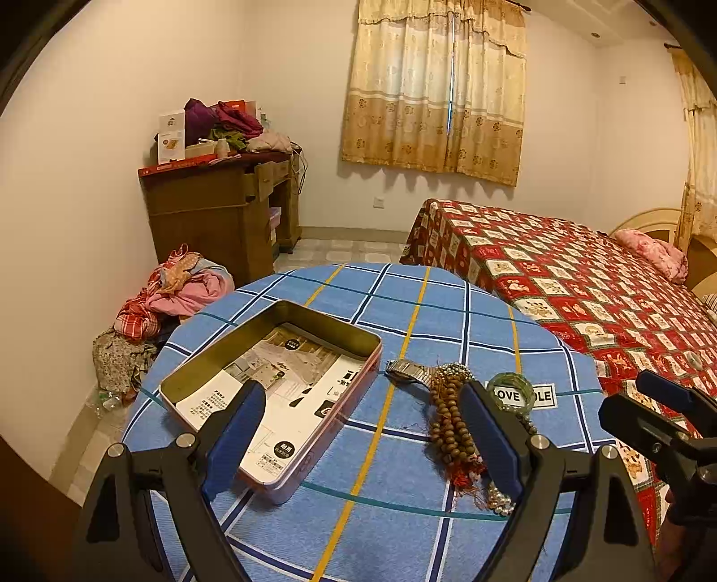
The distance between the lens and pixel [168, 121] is 79cm.
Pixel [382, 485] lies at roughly 20cm from the camera.
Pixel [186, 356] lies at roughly 29cm from the camera.
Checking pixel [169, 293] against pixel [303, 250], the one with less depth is pixel [169, 293].
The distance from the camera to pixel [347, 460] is 22cm.
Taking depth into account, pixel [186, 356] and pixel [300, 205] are 213cm apart.
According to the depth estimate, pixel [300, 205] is 218cm from the camera.
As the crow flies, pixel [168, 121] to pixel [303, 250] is 144cm.
